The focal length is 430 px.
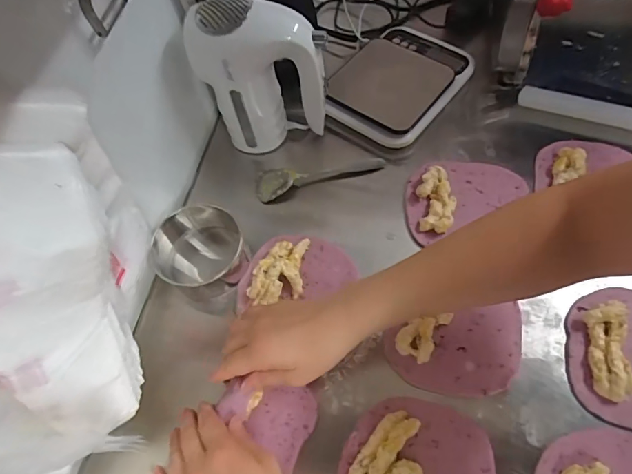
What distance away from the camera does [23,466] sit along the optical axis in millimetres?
310

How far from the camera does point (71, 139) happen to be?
281 mm

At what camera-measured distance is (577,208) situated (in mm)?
308

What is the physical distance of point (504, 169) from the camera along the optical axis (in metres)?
0.520

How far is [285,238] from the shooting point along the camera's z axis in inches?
19.78

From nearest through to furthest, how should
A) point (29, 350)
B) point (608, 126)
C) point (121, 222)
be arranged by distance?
point (29, 350), point (121, 222), point (608, 126)

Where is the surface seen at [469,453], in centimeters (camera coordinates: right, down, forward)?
(13.9, 19.6, 38.4)

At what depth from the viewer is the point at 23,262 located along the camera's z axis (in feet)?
0.846

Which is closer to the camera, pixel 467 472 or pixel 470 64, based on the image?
pixel 467 472

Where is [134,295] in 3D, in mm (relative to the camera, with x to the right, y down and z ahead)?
(-184, 59, 442)

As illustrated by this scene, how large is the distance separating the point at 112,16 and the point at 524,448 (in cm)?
54.0

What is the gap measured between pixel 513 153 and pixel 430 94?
0.434ft

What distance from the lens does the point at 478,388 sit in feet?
1.348

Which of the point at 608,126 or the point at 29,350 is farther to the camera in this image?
the point at 608,126

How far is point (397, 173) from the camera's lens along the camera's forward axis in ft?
2.297

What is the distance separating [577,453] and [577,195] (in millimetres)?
237

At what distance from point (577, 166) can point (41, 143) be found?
53.0cm

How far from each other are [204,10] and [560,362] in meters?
0.505

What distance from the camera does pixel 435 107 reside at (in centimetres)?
56.0

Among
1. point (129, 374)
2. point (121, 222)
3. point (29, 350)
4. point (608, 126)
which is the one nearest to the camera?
point (29, 350)

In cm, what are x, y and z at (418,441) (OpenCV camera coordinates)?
(9.4, 18.9, 39.2)

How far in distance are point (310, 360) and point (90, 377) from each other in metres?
0.173

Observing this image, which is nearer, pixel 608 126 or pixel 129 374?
pixel 129 374
